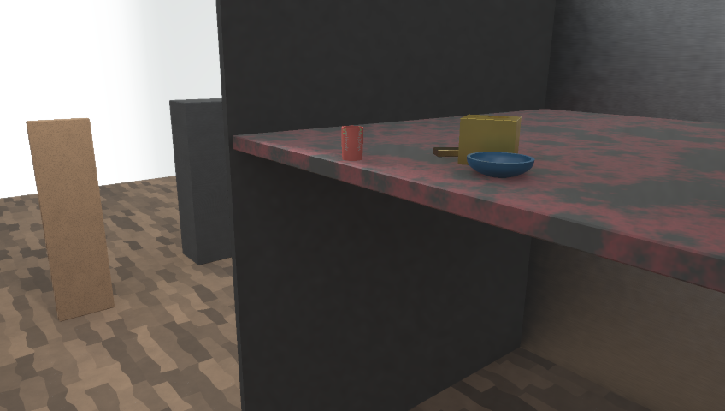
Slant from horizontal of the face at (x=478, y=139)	90°
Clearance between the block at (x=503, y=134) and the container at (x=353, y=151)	0.149 m
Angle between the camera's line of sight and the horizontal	15°
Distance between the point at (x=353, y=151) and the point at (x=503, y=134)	0.229 m
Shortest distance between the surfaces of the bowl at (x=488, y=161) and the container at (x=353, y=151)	0.174 m
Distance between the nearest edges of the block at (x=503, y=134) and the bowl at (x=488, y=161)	0.013 m
